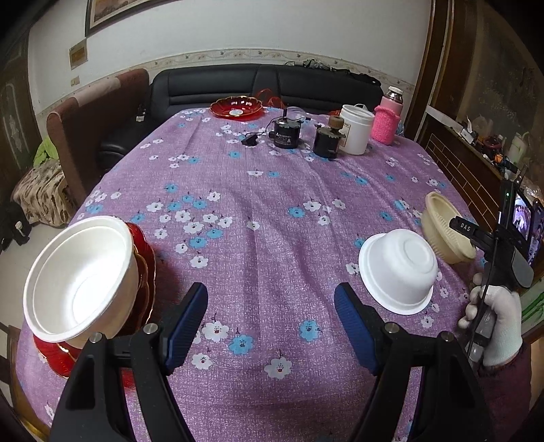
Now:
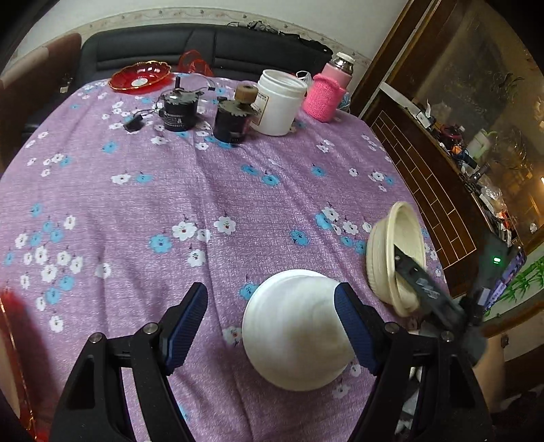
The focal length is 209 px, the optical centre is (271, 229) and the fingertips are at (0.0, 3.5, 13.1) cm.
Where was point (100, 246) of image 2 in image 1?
[248, 211]
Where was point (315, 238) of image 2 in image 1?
[396, 217]
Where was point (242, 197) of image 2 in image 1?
[345, 190]
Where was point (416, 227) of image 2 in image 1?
[453, 210]
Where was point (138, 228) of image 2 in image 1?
[277, 202]
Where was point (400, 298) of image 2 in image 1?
[458, 248]
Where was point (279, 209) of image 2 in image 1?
[370, 199]
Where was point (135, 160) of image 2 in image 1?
[261, 164]
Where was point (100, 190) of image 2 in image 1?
[239, 178]
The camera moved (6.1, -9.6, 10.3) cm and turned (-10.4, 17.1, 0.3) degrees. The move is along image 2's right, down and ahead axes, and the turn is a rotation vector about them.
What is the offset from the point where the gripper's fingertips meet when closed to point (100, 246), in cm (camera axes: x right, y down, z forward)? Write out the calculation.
Same point in image 1: (248, 211)
Lens distortion: too large to triangulate
Depth ≈ 16.5 cm
Right of the camera ≈ -18.0 cm
Down from the camera ≈ 1.8 cm
Offset = (right, down, depth) - fingertips = (-18.0, 1.8, 16.5) - (0.0, 3.5, 13.1) = (-18.0, -1.7, 3.4) cm
Between the fingers? no
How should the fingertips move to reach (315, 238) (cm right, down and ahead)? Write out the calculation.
Same point in image 1: (396, 217)
Lens distortion: significant, but it mostly cancels in the depth
Corrected for the turn = (396, 217) rotated by (10.4, -17.1, -0.3) degrees = (324, 181)
Shift in y = 181 - 238 = -57 px
Pixels from centre = 181 - 229 = -48 px
Depth = (focal length · move down - pixels from centre · move ahead) / shift = (209 · (-9.6) - (-48) · 10.3) / (-57) = (-2006.4 - (-494.4)) / (-57) = -1512 / (-57) = 26.5 cm
Right of the camera = (x - centre x) · depth / focal length = (315 - 271) · 26.5 / 209 = 5.6 cm
Down from the camera = (y - centre y) · depth / focal length = (238 - 229) · 26.5 / 209 = 1.1 cm
Offset = (right, down, depth) - fingertips = (5.6, 1.1, 26.5) - (0.0, 3.5, 13.1) = (5.6, -2.4, 13.4) cm
Between the fingers? no
